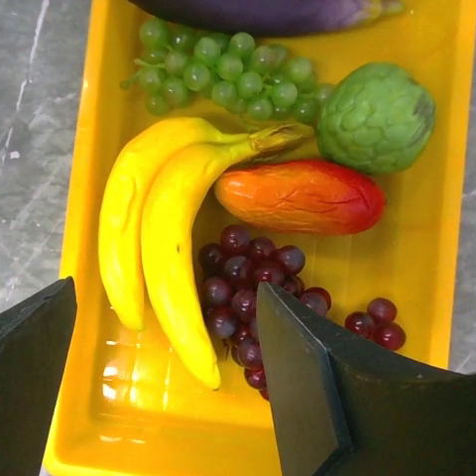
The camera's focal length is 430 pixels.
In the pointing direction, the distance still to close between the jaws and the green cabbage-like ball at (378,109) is 14 centimetres.
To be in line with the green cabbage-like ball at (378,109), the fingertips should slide 12 centimetres right.
